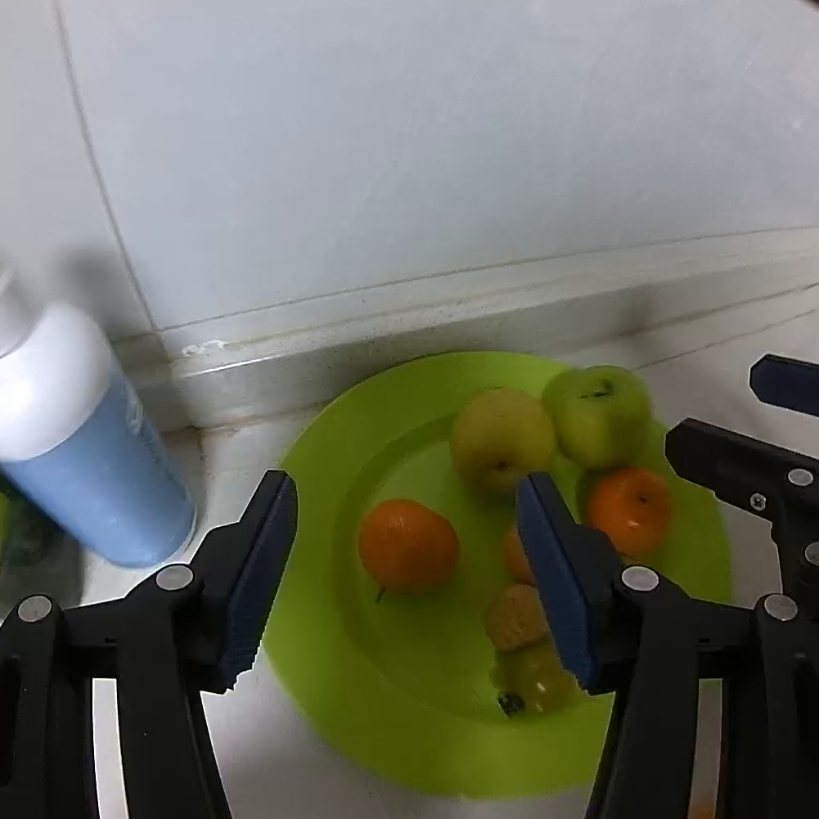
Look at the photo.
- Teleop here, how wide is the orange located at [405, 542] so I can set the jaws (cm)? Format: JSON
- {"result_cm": 4.0}
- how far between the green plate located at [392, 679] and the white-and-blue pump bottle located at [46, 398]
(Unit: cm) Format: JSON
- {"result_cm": 16.2}
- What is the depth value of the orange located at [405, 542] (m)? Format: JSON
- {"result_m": 0.182}
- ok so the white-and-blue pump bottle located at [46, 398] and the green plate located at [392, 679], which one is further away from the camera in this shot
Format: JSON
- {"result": "green plate"}
